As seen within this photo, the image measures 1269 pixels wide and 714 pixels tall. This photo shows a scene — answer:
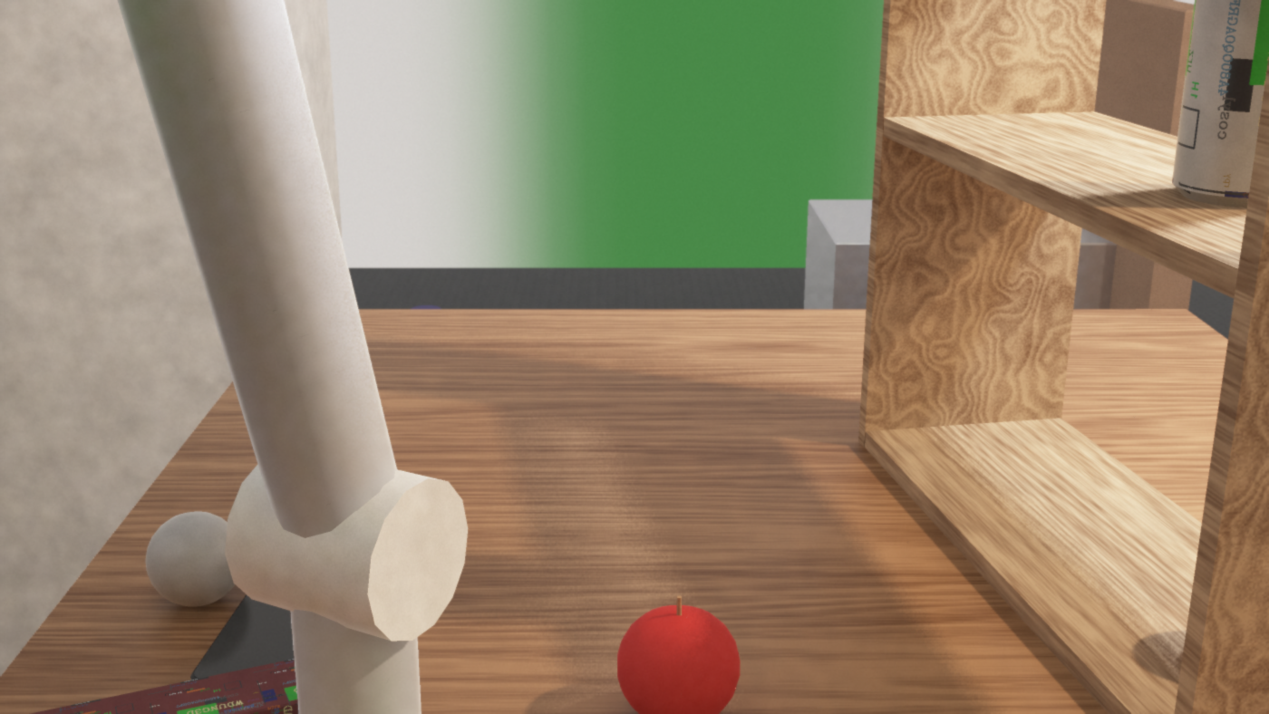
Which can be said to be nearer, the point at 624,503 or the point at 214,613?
the point at 214,613

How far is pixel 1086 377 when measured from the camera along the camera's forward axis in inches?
49.32

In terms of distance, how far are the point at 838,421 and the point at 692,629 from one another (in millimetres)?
467

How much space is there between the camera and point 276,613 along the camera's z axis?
0.821 meters

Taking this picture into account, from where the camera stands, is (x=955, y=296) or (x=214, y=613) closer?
(x=214, y=613)

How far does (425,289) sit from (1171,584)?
4.329 m

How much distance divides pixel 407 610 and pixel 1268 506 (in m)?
0.385

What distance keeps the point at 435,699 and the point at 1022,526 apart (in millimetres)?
410

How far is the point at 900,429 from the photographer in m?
1.092

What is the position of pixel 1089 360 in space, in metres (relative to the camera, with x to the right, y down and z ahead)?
(0.423, 0.003, 1.299)

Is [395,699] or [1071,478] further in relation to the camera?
[1071,478]

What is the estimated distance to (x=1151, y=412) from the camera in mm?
1168

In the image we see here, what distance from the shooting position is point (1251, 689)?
2.170 ft

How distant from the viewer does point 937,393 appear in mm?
1090

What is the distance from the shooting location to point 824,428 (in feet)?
3.713

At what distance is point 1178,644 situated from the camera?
78.1cm

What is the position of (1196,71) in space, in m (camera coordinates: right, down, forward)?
(0.290, -0.147, 0.720)

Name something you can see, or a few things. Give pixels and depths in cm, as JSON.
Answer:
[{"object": "ball", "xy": [189, 559], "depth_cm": 81.6}]
